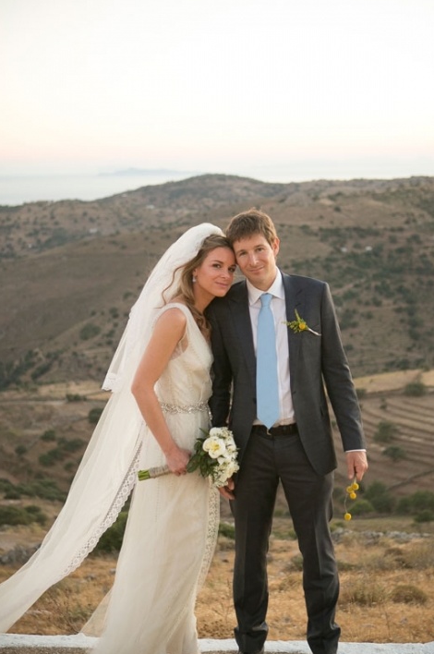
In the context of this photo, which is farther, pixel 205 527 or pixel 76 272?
pixel 76 272

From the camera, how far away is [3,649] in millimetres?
4034

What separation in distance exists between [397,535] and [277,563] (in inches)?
132

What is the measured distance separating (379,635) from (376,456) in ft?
59.6

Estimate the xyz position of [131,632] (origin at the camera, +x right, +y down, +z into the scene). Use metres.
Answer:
(-0.46, 1.63, 3.67)

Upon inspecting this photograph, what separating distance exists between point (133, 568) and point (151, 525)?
0.84ft

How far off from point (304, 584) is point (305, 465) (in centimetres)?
71

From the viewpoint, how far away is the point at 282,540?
12225 mm

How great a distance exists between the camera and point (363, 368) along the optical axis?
34194 millimetres

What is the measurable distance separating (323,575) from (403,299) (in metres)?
40.6

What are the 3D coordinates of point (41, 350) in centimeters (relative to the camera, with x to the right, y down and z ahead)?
(-1172, 156, 4531)

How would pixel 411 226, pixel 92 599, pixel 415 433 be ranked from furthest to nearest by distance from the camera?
1. pixel 411 226
2. pixel 415 433
3. pixel 92 599

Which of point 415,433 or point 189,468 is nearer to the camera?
point 189,468

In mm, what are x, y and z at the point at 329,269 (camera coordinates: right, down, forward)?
(7792, -4011, 47075)

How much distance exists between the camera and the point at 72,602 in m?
6.82

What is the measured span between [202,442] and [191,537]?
1.85ft

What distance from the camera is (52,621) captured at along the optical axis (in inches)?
238

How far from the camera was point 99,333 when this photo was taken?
4509 centimetres

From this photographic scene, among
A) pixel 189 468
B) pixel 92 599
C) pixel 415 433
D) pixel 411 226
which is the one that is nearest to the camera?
pixel 189 468

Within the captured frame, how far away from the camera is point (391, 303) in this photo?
42121 millimetres

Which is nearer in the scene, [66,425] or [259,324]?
[259,324]

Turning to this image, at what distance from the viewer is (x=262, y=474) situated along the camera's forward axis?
3623 millimetres

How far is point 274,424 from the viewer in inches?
141
